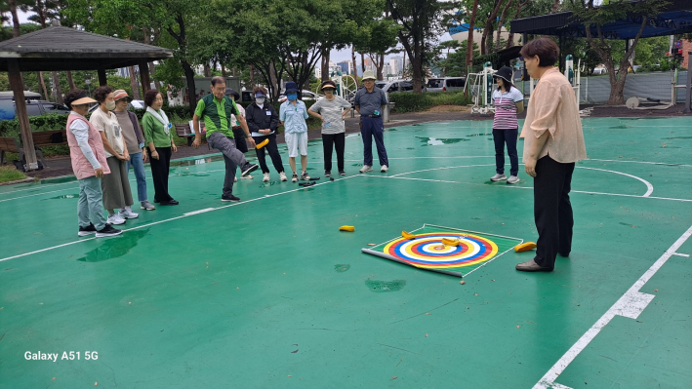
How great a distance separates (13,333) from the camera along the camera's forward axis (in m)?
3.99

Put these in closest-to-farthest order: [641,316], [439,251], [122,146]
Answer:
[641,316] < [439,251] < [122,146]

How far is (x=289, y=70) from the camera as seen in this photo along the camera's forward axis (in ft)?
92.6

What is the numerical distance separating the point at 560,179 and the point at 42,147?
17.2m

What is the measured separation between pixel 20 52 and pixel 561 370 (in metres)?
13.8

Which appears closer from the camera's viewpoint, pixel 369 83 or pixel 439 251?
pixel 439 251

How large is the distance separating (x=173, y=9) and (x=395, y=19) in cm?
1466

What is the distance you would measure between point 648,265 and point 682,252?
550 millimetres

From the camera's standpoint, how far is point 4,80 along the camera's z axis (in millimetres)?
47750

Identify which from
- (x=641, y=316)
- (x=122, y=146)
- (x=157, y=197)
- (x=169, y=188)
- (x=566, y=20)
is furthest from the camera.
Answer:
(x=566, y=20)

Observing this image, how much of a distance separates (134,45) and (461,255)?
1300 cm

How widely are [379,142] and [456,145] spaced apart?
4.30 m

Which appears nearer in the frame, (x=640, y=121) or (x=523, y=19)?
(x=640, y=121)

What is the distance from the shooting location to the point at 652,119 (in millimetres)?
17766

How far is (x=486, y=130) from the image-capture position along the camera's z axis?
57.9 ft

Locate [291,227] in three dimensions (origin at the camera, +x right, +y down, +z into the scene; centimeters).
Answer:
(-69, 42, 660)

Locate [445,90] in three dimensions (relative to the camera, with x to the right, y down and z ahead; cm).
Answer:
(647, -678, 3419)

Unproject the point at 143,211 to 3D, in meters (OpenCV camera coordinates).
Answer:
(-3.12, 0.26, 8.12)

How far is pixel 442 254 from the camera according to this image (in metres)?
5.19

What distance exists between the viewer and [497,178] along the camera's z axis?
8781 mm

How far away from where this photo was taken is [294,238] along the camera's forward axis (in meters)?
6.12

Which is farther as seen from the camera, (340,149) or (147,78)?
(147,78)

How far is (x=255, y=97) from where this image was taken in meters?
9.70
